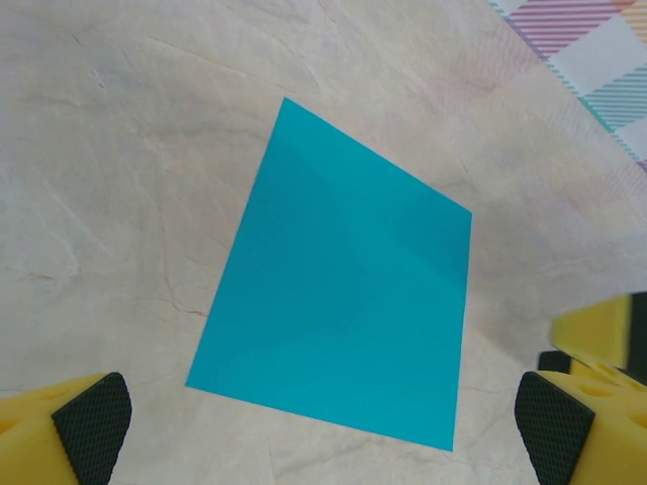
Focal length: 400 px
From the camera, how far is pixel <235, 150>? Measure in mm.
247mm.
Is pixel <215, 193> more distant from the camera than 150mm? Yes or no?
Yes.
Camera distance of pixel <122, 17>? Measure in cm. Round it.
23cm.
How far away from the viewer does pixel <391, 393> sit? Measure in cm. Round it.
26cm.
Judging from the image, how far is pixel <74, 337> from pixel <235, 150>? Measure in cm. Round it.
14cm.
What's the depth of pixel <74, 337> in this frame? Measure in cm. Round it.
18cm.
